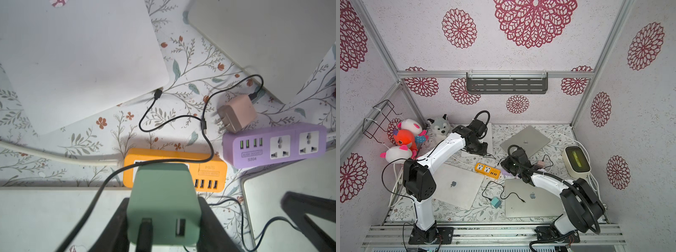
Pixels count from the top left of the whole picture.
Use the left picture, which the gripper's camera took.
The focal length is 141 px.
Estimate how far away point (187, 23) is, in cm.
20.6
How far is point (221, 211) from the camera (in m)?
0.250
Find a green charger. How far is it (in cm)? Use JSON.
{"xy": [163, 203], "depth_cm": 7.6}
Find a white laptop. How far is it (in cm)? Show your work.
Position in the image: (73, 61)
Endpoints: (4, 69), (147, 11)
Apparent size = √((147 - 4)² + (69 - 11)²) = 154 px
Real size ≈ 20.4 cm
Distance = focal length · real size / apparent size = 141 · 20.4 / 154 = 18.7 cm
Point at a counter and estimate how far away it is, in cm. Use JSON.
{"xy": [193, 65], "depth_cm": 21.5}
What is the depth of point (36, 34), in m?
0.184
